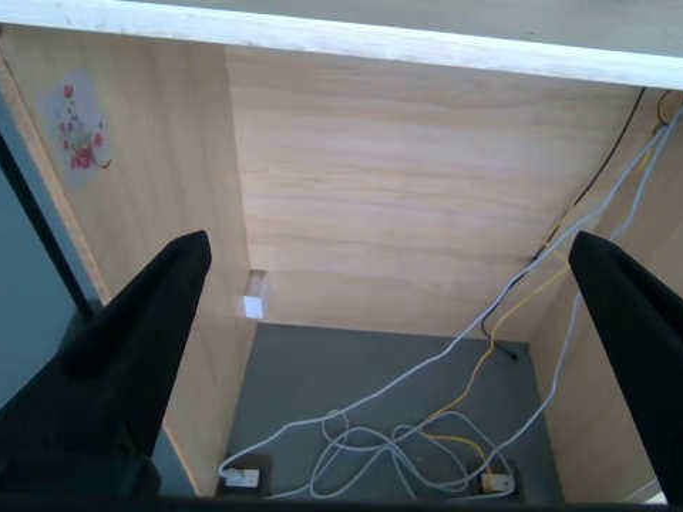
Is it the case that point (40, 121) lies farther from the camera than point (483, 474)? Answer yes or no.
no
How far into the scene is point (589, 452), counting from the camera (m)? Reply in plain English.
Roughly 0.921 meters from the viewpoint.
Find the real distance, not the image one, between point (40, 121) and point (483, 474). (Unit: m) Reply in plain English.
Estimated: 1.023 meters.
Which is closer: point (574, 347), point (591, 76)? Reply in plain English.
Point (591, 76) is in front.
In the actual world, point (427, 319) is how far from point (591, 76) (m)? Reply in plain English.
It's about 0.988 meters.
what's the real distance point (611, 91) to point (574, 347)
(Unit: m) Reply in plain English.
They're about 0.528 meters apart.
